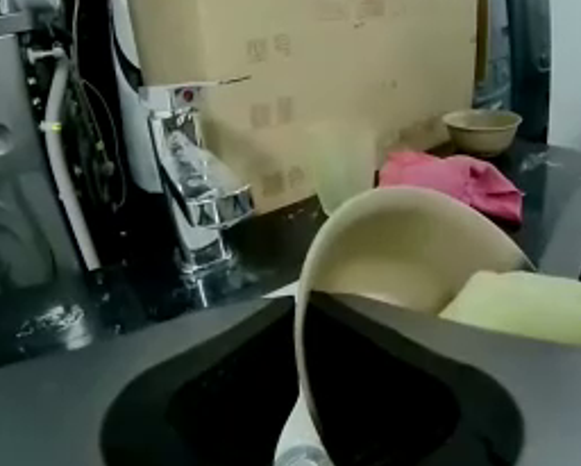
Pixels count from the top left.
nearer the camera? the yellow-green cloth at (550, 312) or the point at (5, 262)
The yellow-green cloth at (550, 312)
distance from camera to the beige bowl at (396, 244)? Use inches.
Roughly 5.7 inches
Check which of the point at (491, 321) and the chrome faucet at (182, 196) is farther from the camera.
The chrome faucet at (182, 196)
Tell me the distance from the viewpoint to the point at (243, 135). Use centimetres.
Roughly 37.1 centimetres
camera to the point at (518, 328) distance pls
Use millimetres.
Roughly 86 millimetres
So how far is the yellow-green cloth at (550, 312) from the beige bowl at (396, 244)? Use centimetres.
Roughly 6.9 centimetres
